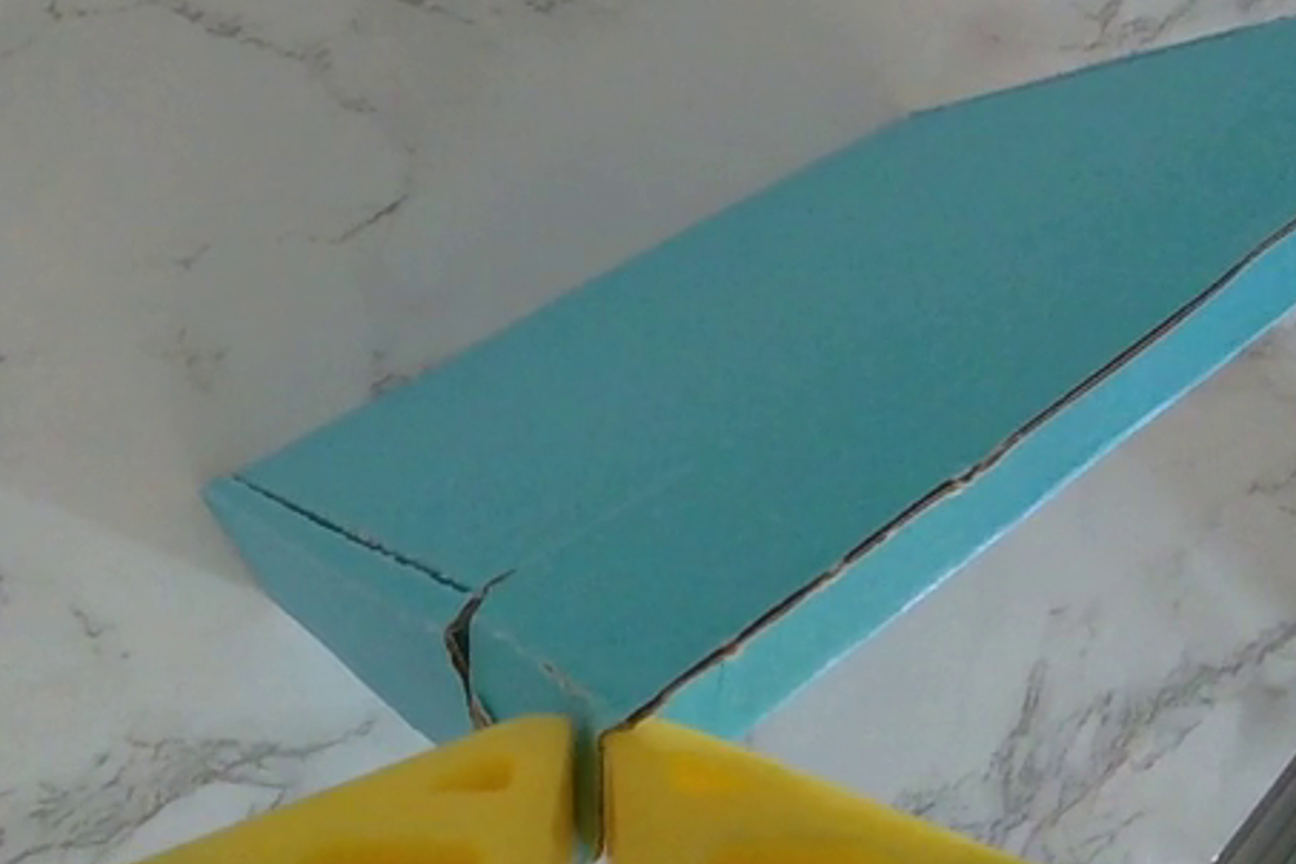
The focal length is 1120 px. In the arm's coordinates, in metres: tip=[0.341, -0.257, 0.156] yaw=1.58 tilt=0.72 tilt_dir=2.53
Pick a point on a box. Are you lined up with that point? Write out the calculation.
Box: at (490, 573)
Where the gripper would land if lowered vertically: (468, 710)
Offset right in the picture ≈ 0.003 m
Offset up in the picture ≈ 0.015 m
Picture right, in the arm's axes = (cos(yaw), sin(yaw)) = (cos(1.58), sin(1.58)) = (-0.009, 1.000)
Picture up, in the arm's axes = (-sin(yaw), cos(yaw)) = (-1.000, -0.009)
Move = offset right * picture right + offset up * picture up = 0.003 * (-0.009, 1.000) + 0.015 * (-1.000, -0.009) = (-0.015, 0.003) m
Goal = tip + move = (0.341, -0.257) + (-0.015, 0.003) = (0.326, -0.254) m
Distance to move = sqrt((-0.015)^2 + 0.003^2) = 0.015 m
Lined up (within 0.02 m)? 0.015 < 0.02, so yes
